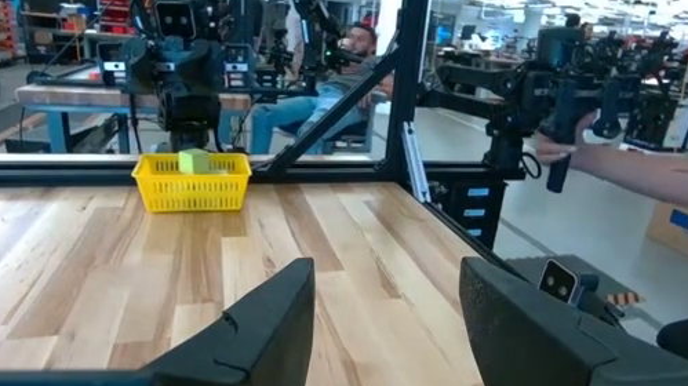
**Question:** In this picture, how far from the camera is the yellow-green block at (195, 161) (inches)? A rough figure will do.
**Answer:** That's 25in.

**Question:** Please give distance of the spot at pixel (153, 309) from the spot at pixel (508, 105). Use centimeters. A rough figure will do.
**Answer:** Around 67cm, point to point.

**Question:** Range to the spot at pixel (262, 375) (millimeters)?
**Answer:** The depth is 63mm.

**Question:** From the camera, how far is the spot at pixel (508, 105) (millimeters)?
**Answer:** It's roughly 801mm from the lens.

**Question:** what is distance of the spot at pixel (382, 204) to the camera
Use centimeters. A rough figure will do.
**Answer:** The spot at pixel (382, 204) sits about 71cm away.

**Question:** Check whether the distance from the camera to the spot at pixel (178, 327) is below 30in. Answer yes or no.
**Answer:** yes

